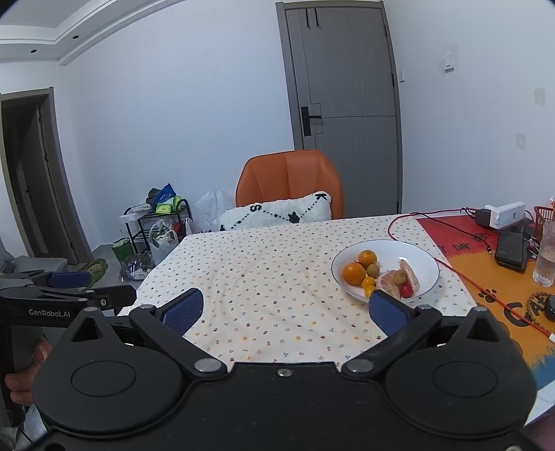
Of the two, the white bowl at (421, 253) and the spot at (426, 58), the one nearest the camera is the white bowl at (421, 253).
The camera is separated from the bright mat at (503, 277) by 15.4 inches.
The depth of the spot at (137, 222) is 87.0 inches.
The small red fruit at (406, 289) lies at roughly 15.7 inches from the camera.
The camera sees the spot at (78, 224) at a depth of 86.2 inches.
